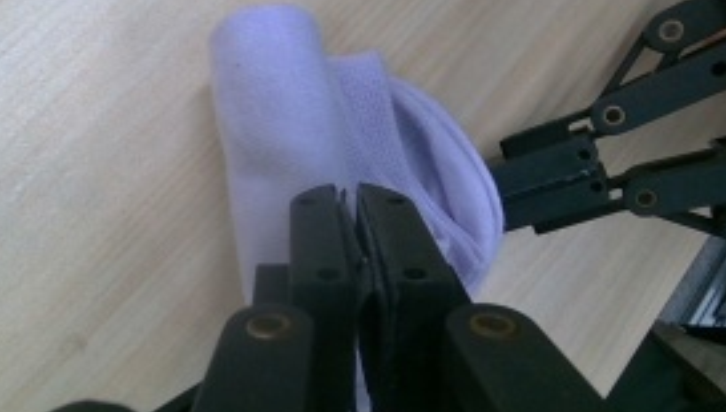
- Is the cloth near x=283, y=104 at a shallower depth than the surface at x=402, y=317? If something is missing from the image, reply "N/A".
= No.
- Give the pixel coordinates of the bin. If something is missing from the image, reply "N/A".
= N/A
